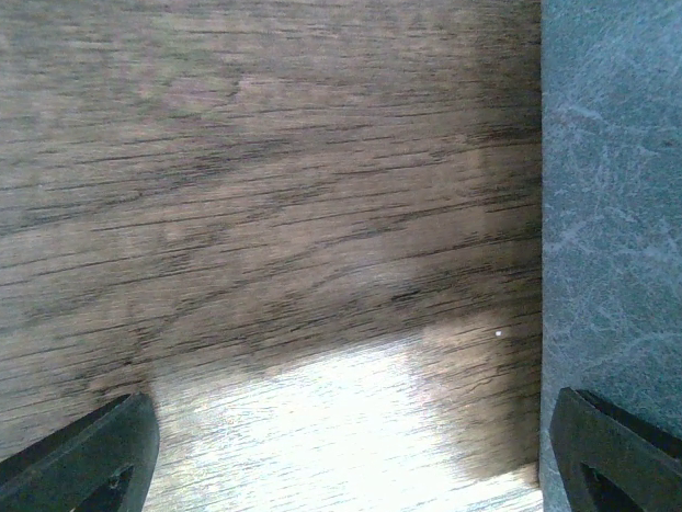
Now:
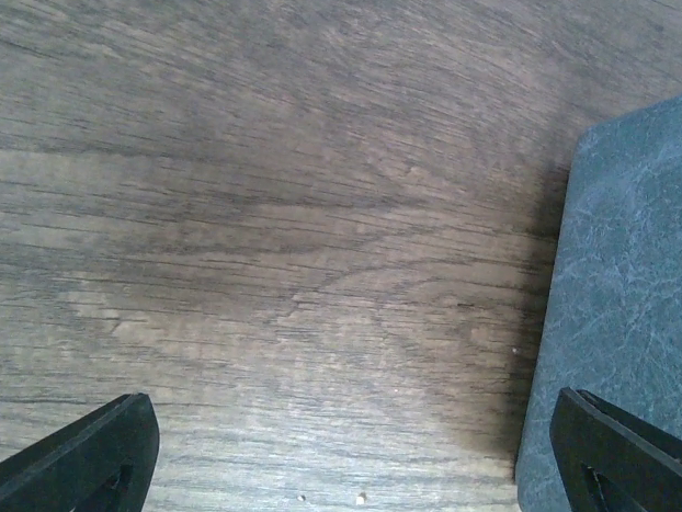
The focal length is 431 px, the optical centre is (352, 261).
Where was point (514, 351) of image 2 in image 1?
[499, 334]
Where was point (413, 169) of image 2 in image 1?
[245, 82]
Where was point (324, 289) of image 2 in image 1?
[142, 356]
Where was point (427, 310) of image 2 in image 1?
[339, 326]
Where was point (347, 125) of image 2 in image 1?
[63, 27]
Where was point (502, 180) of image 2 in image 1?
[433, 51]
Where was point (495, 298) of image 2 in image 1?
[454, 268]
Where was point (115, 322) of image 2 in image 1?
out of view
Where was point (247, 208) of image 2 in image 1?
out of view
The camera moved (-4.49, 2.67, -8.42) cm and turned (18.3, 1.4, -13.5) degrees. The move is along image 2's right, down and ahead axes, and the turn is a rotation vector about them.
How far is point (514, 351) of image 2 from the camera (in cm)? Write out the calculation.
In image 1: (499, 334)
Lens distortion: small
Without the rotation = (499, 334) rotated by (-18.3, -1.4, 13.5) degrees = (464, 524)
Disparity in y = 524 - 351 = 173 px
Pixels from centre = 524 - 261 = 263 px
Depth = (focal length × move down - pixels from centre × move ahead) / disparity = (431 × 2.67 - 263 × (-8.42)) / 173 = (1150.77 - (-2214.46)) / 173 = 3365.23 / 173 = 19.5 cm
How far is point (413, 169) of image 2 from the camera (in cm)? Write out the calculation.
In image 1: (245, 82)
Lens distortion: small
Without the rotation = (245, 82) rotated by (-18.3, -1.4, 13.5) degrees = (269, 208)
Disparity in x = 269 - 413 = -144 px
Pixels from centre = 269 - 352 = -83 px
Depth = (focal length × move right - pixels from centre × move ahead) / disparity = (431 × (-4.49) - (-83) × (-8.42)) / (-144) = (-1935.19 - 698.86) / (-144) = -2634.05 / (-144) = 18.3 cm
